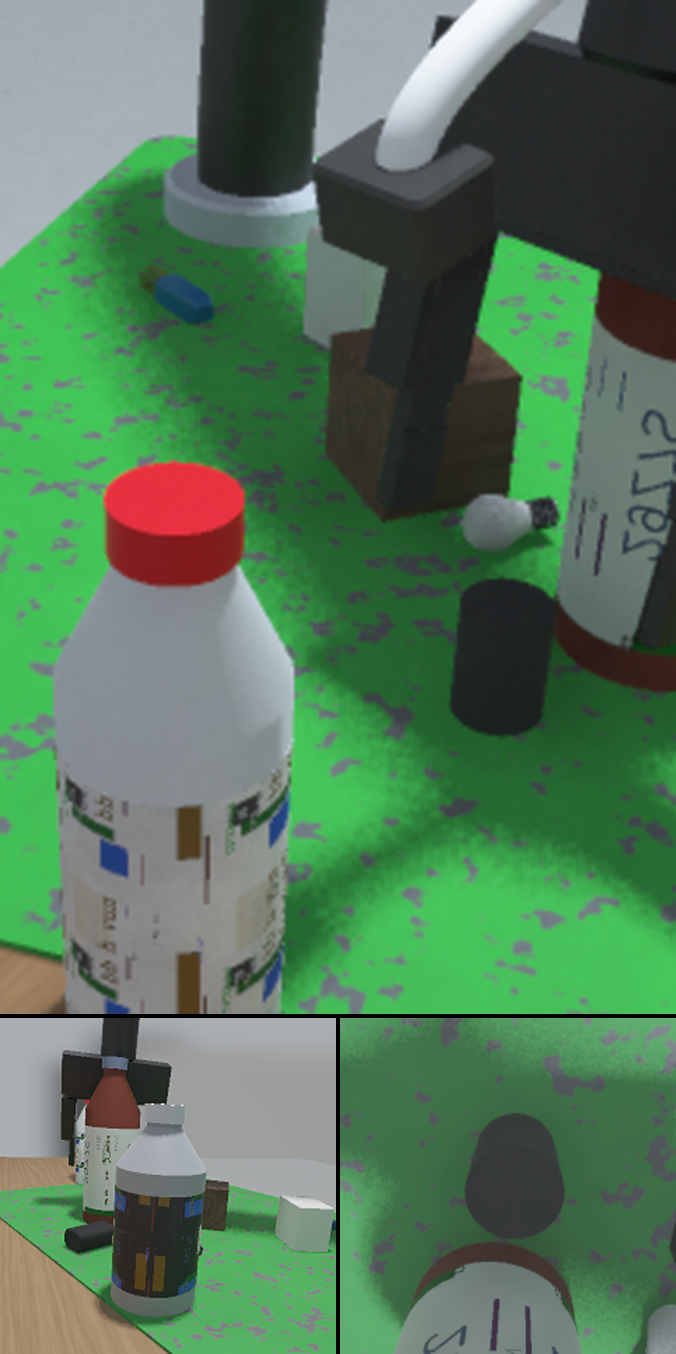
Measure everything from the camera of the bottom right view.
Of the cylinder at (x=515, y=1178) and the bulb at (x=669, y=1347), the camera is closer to the cylinder.
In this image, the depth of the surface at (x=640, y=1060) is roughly 0.170 m.
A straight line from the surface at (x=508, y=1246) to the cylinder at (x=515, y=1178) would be 0.058 m long.
